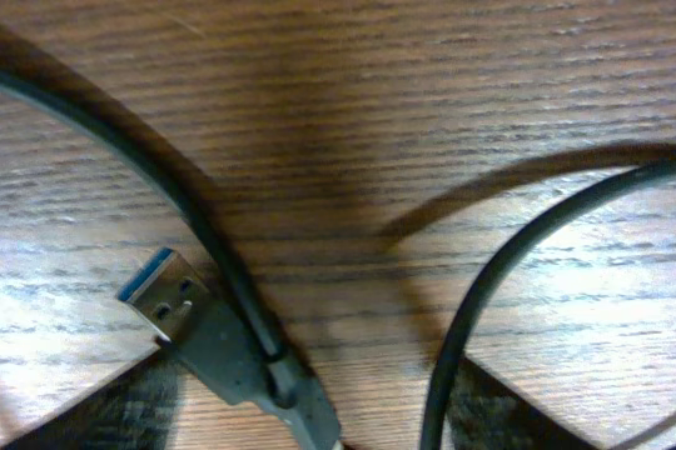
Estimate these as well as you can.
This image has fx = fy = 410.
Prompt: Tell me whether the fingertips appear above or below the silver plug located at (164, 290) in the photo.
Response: The fingertips appear below the silver plug located at (164, 290) in the photo.

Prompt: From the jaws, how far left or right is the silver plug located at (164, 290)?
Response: I'd say 3cm left.

